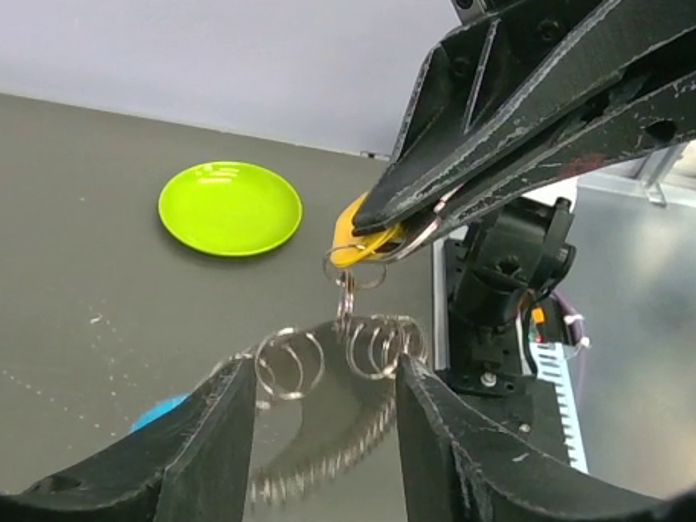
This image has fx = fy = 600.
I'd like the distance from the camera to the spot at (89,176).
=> 65.7 cm
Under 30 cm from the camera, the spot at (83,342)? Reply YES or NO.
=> NO
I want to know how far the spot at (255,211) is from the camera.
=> 65.2 cm
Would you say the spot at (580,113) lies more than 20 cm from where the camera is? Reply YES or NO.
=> NO
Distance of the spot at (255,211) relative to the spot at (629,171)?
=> 51.1 cm
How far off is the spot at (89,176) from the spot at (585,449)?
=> 57.5 cm
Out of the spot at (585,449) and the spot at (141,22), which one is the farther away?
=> the spot at (141,22)
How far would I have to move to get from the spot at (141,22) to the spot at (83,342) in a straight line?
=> 43.0 cm
